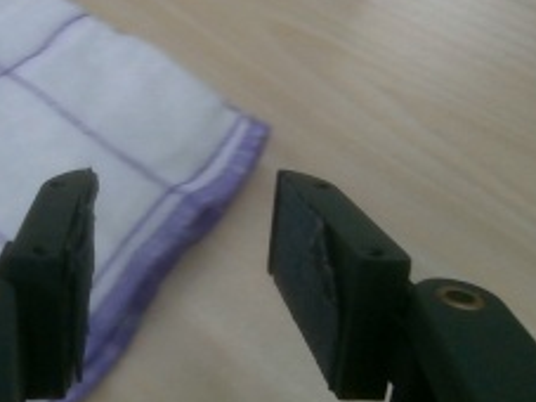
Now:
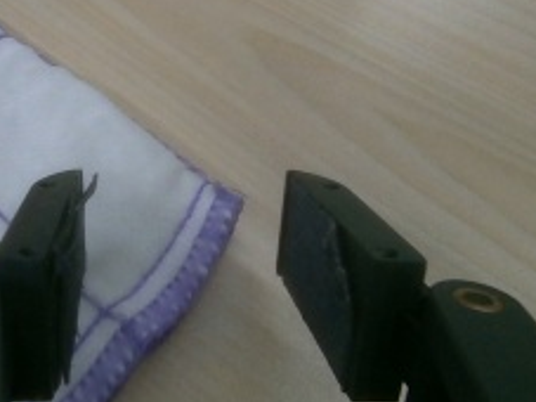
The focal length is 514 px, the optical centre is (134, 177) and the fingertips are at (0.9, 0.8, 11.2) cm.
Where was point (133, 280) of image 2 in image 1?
[191, 172]
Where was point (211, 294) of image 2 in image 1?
[250, 190]
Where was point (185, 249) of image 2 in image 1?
[228, 156]
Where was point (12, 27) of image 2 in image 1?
[93, 9]
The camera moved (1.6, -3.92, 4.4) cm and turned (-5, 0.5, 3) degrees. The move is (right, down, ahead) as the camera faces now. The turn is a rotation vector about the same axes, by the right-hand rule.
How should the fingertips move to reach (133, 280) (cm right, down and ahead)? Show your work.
Same point in image 1: (191, 172)
Lens distortion: small
With the camera's turn undone = (191, 172) rotated by (5, -0.5, -3) degrees = (185, 124)
Disparity in y = 124 - 280 = -156 px
Pixels from centre = 124 - 177 = -53 px
Depth = (focal length * move down - pixels from centre * move ahead) / disparity = (514 * (-3.92) - (-53) * 4.4) / (-156) = (-2014.88 - (-233.2)) / (-156) = -1781.68 / (-156) = 11.4 cm
Right of the camera = (x - centre x) * depth / focal length = (133 - 134) * 11.4 / 514 = 0.0 cm
Down from the camera = (y - centre y) * depth / focal length = (280 - 177) * 11.4 / 514 = 2.3 cm
Offset = (right, down, depth) - fingertips = (0.0, 2.3, 11.4) - (0.9, 0.8, 11.2) = (-0.9, 1.5, 0.2) cm
If I closed now, would that point be between the fingertips? maybe
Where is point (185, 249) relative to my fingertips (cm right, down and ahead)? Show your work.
Same point in image 1: (228, 156)
Lens distortion: small
With the camera's turn undone = (228, 156) rotated by (5, -0.5, -3) degrees = (222, 106)
Disparity in y = 106 - 249 = -143 px
Pixels from centre = 106 - 177 = -71 px
Depth = (focal length * move down - pixels from centre * move ahead) / disparity = (514 * (-3.92) - (-71) * 4.4) / (-143) = (-2014.88 - (-312.4)) / (-143) = -1702.48 / (-143) = 11.9 cm
Right of the camera = (x - centre x) * depth / focal length = (185 - 134) * 11.9 / 514 = 1.2 cm
Down from the camera = (y - centre y) * depth / focal length = (249 - 177) * 11.9 / 514 = 1.7 cm
Offset = (right, down, depth) - fingertips = (1.2, 1.7, 11.9) - (0.9, 0.8, 11.2) = (0.3, 0.9, 0.7) cm
If I closed now, would that point be between the fingertips? maybe
